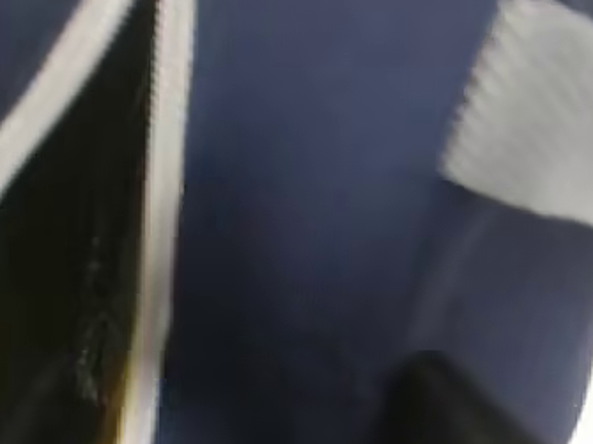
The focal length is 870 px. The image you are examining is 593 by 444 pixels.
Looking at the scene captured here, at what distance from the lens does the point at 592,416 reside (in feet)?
0.953

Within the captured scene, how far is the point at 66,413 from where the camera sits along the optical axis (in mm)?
107

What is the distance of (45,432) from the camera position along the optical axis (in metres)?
0.098

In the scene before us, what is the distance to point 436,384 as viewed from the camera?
0.106 meters

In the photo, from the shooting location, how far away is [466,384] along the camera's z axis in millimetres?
107
